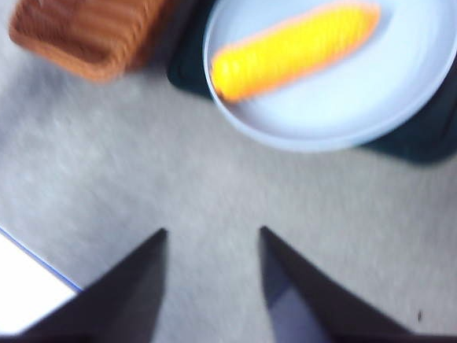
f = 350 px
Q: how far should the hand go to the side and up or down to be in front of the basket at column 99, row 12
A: left 13.5 centimeters and up 7.4 centimeters
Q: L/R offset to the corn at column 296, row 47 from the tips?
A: right 6.5 centimeters
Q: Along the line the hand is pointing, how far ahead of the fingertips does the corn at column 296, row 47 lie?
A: 18.3 centimeters
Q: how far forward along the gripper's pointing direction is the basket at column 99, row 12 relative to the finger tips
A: 35.7 centimeters
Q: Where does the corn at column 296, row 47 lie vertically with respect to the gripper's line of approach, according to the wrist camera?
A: up 4.9 centimeters
